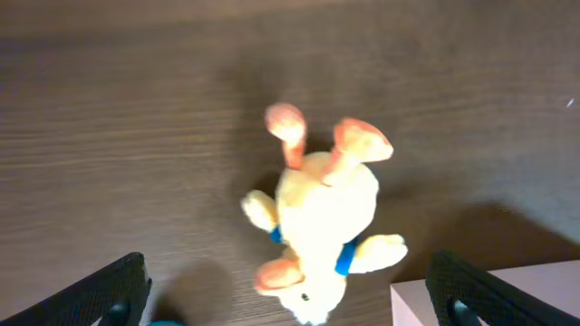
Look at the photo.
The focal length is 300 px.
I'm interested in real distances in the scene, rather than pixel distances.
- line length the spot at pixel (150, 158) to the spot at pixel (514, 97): 29.9 cm.
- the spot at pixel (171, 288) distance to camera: 24.0 cm.
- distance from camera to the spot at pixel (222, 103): 23.1 cm.
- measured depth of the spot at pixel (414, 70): 23.5 cm.
